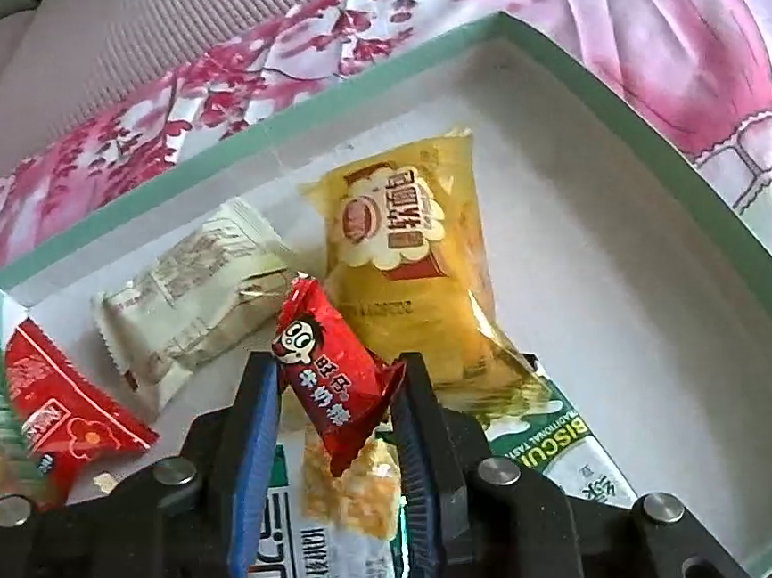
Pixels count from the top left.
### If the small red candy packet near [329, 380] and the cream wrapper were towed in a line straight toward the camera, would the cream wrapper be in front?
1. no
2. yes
1. no

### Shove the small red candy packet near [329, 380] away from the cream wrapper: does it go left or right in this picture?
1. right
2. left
1. right

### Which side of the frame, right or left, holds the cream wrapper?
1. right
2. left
2. left

